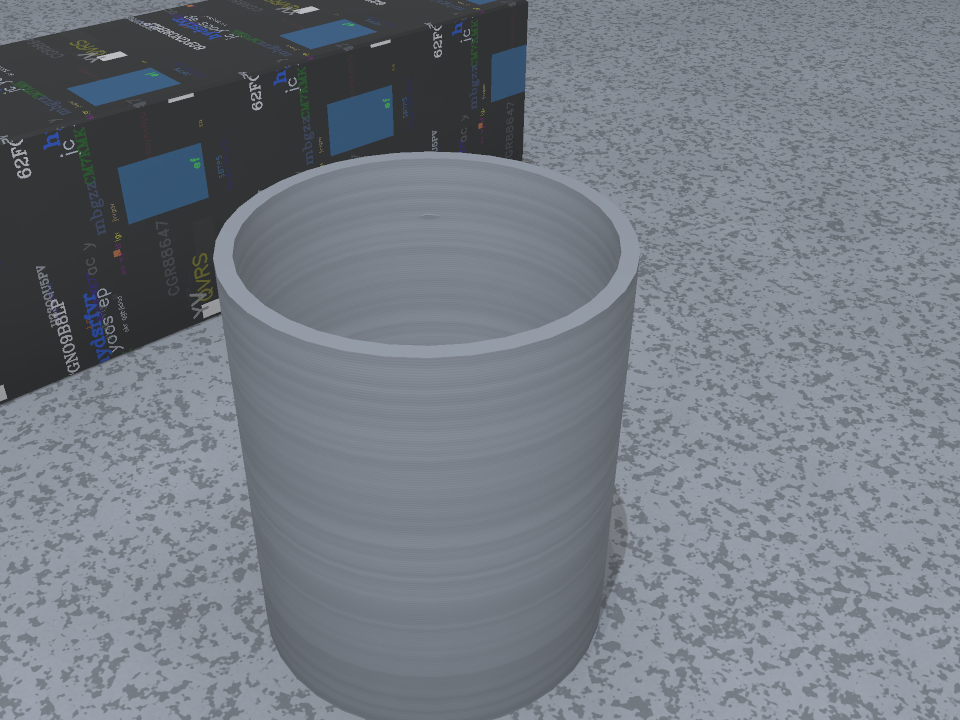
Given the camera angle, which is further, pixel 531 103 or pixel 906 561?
pixel 531 103

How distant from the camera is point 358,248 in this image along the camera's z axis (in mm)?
207

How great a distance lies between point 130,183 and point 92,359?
1.93 inches

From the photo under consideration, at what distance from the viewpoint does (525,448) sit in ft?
0.526

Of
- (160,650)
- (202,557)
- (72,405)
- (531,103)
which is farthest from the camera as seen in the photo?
(531,103)

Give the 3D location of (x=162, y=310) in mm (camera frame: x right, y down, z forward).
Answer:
(-87, -14, 291)

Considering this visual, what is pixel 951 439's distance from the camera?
26.3cm

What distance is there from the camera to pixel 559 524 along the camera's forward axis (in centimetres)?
17.5

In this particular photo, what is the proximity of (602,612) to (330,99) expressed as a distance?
16.4 centimetres

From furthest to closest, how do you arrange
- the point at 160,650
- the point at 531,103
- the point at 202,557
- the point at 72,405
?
1. the point at 531,103
2. the point at 72,405
3. the point at 202,557
4. the point at 160,650

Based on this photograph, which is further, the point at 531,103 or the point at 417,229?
the point at 531,103

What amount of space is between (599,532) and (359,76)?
0.168 meters

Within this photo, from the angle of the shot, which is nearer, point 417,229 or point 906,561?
point 417,229

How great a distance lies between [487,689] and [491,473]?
0.051m

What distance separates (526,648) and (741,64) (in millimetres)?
368

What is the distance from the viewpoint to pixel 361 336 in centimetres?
21.8

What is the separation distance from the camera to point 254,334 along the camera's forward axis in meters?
0.156

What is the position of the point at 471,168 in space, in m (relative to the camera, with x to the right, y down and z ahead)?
(-0.002, -0.036, 0.201)

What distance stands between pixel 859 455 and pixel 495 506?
130 millimetres

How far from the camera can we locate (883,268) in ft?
1.093

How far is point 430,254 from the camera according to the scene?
0.212m

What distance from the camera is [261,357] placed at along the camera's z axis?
158 millimetres

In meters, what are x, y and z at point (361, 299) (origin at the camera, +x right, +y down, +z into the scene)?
(-0.024, -0.012, 0.214)
